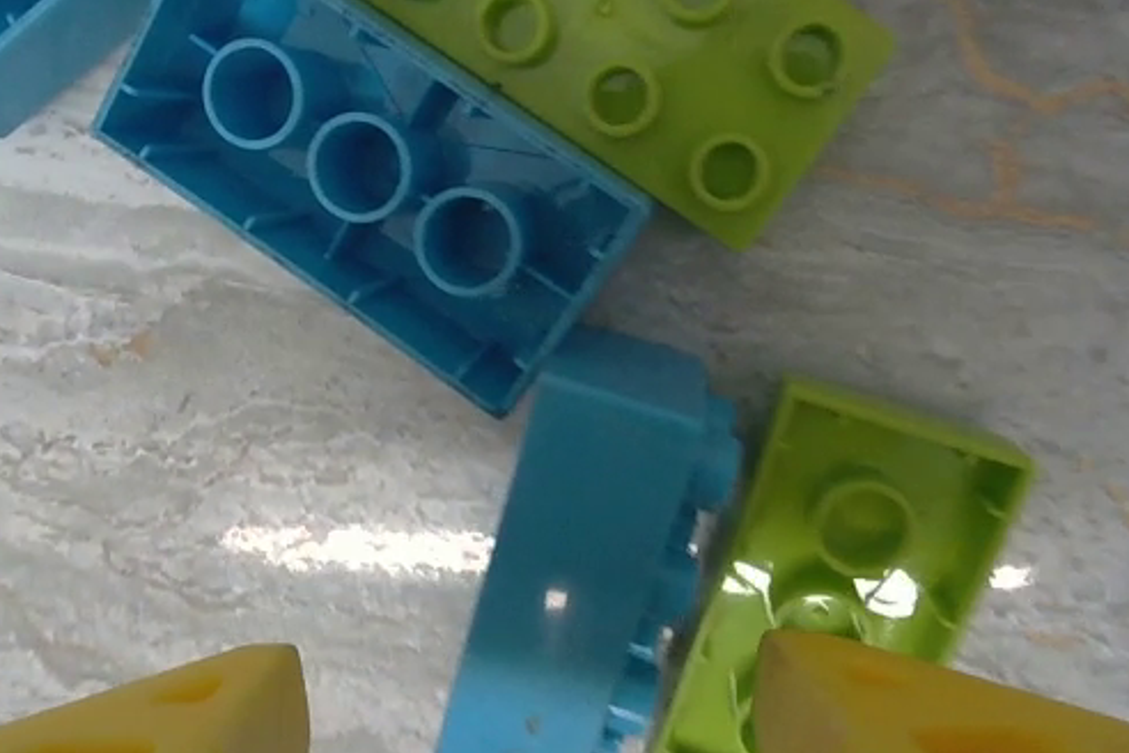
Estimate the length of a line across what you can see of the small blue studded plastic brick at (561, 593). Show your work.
True size ≈ 2.1 cm
Opposite edges: (487, 573), (659, 621)
Size in the image = √((659 − 487)² + (621 − 573)²) = 179 px
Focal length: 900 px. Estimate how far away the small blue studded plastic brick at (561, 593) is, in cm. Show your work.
Distance from the camera = focal length × true size / size in the image = 900 × 2.1 / 179 = 10.6 cm
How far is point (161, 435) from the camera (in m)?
0.146
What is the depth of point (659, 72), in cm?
11.1
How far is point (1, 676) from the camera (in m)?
0.163
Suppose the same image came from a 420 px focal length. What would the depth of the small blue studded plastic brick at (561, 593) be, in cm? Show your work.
Distance from the camera = focal length × true size / size in the image = 420 × 2.1 / 179 = 4.9 cm
